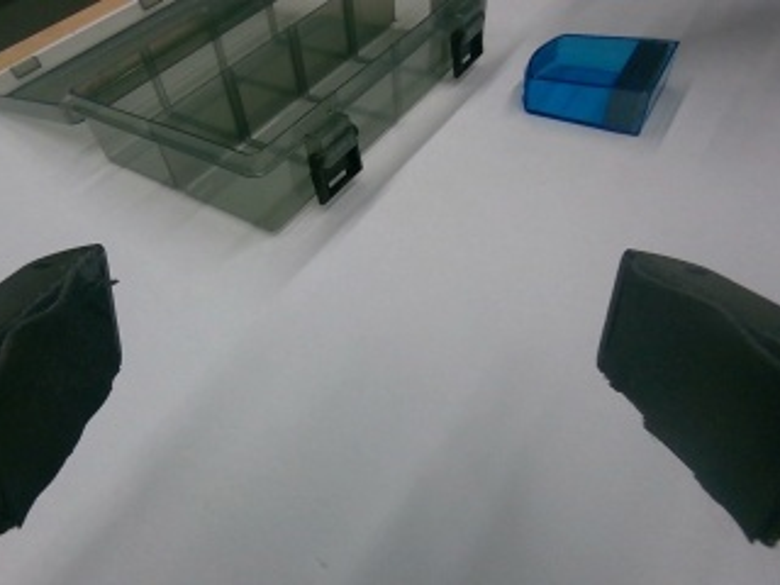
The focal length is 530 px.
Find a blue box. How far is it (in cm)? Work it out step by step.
Position in the image: (595, 81)
Edge pixels: (528, 67), (658, 89)
Size in pixels = √((658 − 528)² + (89 − 67)²) = 132 px
True size ≈ 5.9 cm
Distance = focal length × true size ÷ size in pixels = 530 × 5.9 ÷ 132 = 23.7 cm
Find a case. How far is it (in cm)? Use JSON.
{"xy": [254, 110], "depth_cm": 27.4}
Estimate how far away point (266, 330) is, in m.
0.195
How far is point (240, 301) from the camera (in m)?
0.207
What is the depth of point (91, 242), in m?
0.245
